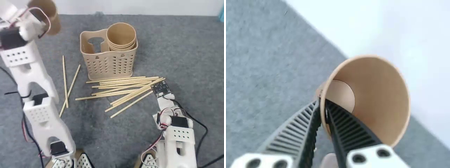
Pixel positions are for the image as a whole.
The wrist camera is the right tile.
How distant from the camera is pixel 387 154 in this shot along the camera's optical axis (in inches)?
3.00

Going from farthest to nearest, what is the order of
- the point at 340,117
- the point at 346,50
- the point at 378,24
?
1. the point at 346,50
2. the point at 378,24
3. the point at 340,117

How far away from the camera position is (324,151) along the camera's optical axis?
0.328 meters

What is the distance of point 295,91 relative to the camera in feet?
1.115

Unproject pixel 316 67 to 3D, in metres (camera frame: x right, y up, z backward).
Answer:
(-0.050, 0.042, -0.383)

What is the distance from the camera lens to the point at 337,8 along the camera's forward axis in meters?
0.367

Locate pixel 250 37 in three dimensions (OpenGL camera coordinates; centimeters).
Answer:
(-18.3, 10.1, -33.7)

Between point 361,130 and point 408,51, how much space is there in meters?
0.315

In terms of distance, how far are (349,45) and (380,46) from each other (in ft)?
0.271

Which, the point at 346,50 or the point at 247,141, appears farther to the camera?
the point at 346,50

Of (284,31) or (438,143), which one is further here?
(438,143)

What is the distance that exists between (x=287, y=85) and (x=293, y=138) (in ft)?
0.868

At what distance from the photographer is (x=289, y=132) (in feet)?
0.296

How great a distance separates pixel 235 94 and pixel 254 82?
3.8 cm

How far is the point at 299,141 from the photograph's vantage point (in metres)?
0.085

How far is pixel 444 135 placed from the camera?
47.6cm

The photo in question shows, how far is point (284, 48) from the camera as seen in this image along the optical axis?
1.187 ft

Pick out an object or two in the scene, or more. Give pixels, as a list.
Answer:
- paper cup (376, 98)
